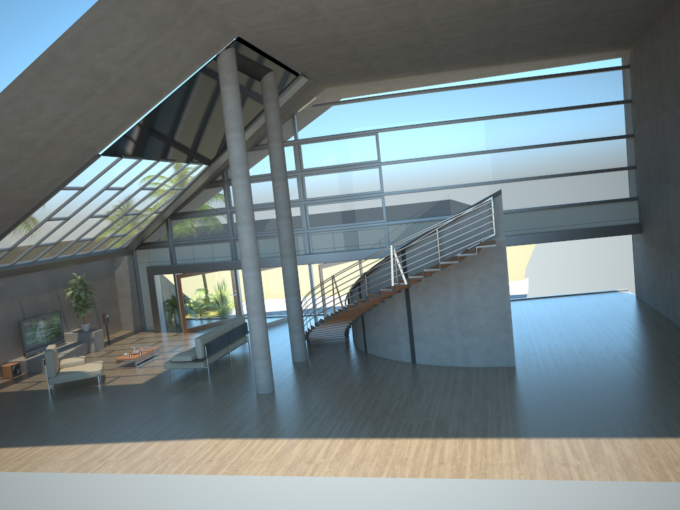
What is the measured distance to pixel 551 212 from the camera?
56.0ft

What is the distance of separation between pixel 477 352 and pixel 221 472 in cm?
601

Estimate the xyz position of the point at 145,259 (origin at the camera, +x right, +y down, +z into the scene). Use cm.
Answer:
(-675, 15, 2038)

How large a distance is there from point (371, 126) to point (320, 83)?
199cm

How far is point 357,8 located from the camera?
34.6 feet

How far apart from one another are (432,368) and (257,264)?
4310mm

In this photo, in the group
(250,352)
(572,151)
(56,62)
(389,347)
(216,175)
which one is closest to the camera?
(56,62)

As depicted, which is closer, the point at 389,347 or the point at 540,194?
the point at 389,347

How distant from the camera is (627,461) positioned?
758 cm

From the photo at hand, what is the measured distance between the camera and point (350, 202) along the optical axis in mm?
17709

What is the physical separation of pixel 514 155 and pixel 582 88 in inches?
104

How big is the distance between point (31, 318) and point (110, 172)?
5.91m

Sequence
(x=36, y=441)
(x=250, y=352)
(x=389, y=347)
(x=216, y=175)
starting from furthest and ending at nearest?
(x=216, y=175) > (x=250, y=352) > (x=389, y=347) > (x=36, y=441)

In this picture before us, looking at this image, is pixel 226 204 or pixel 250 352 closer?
pixel 250 352

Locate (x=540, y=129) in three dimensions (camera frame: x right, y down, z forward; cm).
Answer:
(575, -362, 1692)

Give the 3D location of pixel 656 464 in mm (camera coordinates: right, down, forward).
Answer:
(3991, 2642, 7427)

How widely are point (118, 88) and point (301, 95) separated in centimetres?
695

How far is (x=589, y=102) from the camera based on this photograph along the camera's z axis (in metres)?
16.8

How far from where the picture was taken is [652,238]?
15.6 metres

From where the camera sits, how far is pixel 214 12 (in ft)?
32.8

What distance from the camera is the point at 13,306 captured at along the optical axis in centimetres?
1654

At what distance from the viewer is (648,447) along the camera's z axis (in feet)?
25.9

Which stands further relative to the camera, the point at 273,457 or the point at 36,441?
the point at 36,441
